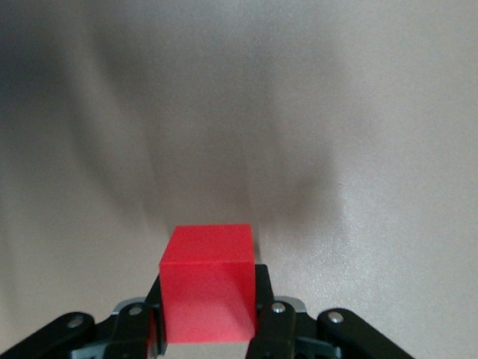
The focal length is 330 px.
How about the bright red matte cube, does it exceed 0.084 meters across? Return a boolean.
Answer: False
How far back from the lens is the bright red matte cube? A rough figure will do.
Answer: 0.12 meters.
